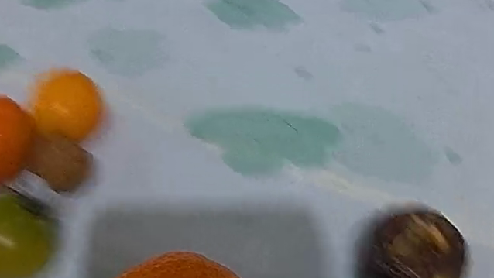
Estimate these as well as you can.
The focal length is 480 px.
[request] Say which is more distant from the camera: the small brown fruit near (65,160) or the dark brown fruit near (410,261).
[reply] The small brown fruit.
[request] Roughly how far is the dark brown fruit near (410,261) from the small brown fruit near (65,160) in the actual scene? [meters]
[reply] Roughly 0.139m.
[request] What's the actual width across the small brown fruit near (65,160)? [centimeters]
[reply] Roughly 2.8cm.
